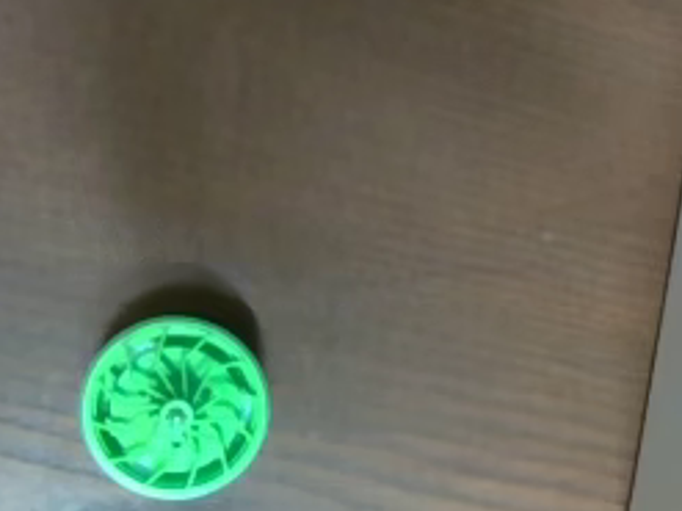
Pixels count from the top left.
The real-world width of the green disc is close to 0.051 m.
